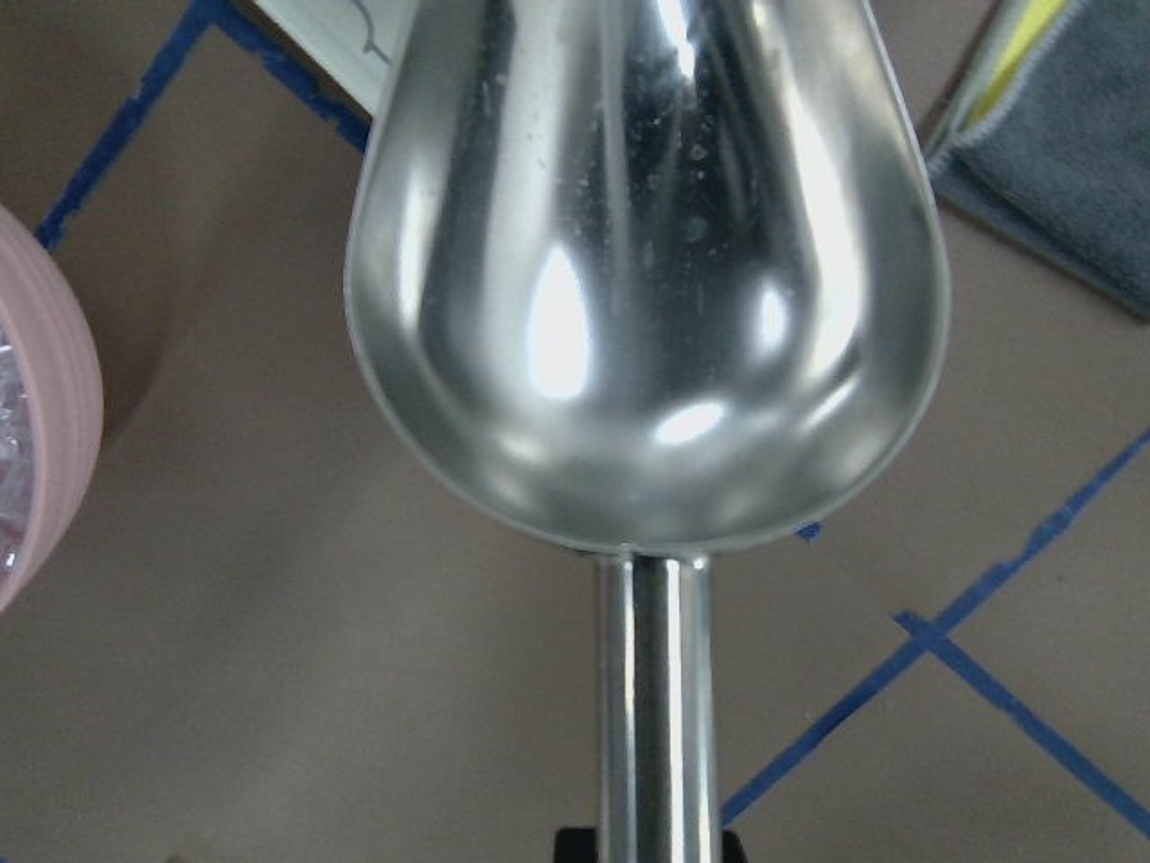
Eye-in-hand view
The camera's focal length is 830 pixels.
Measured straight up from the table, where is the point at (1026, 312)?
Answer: 0.0 centimeters.
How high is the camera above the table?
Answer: 33.8 centimeters.
